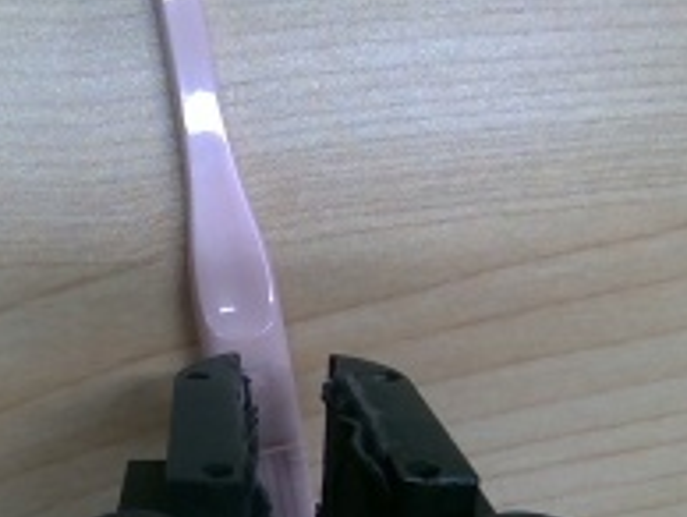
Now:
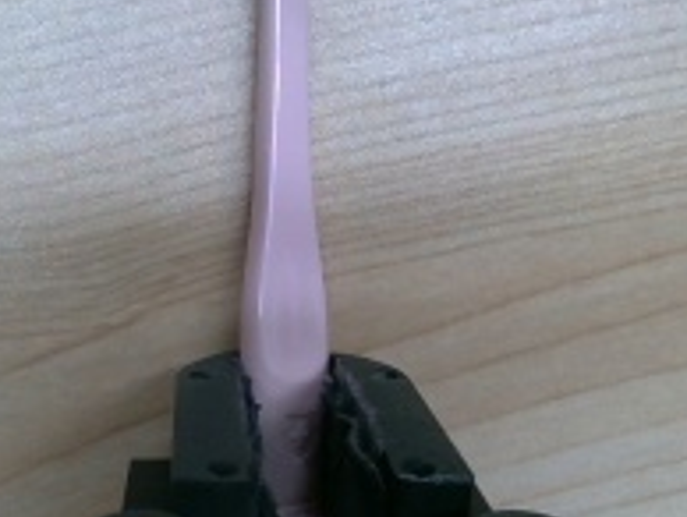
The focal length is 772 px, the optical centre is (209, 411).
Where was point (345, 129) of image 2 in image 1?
[353, 104]
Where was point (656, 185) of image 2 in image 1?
[608, 182]
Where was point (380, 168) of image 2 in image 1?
[381, 142]
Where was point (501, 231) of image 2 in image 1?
[479, 209]
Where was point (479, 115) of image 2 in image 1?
[467, 105]
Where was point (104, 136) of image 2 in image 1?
[141, 87]
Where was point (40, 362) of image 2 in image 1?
[64, 292]
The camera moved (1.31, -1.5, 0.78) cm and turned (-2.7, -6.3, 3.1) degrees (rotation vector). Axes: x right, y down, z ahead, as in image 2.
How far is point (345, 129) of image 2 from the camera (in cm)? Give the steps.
Match in image 1: (353, 104)
Lens distortion: small
With the camera's turn undone = (353, 104) rotated by (2.7, 6.3, -3.1) degrees = (428, 42)
Parallax in y = 42 − 129 = -87 px
Pixels from centre = 42 − 411 = -369 px
Depth = (focal length × move down − pixels from centre × move ahead) / parallax = (772 × (-1.5) − (-369) × 0.78) / (-87) = (-1158 − (-287.82)) / (-87) = -870.18 / (-87) = 10.0 cm
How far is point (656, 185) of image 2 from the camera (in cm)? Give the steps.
Match in image 1: (608, 182)
Lens distortion: small
With the camera's turn undone = (608, 182) rotated by (2.7, 6.3, -3.1) degrees = (715, 99)
Parallax in y = 99 − 185 = -86 px
Pixels from centre = 99 − 411 = -312 px
Depth = (focal length × move down − pixels from centre × move ahead) / parallax = (772 × (-1.5) − (-312) × 0.78) / (-86) = (-1158 − (-243.36)) / (-86) = -914.64 / (-86) = 10.6 cm
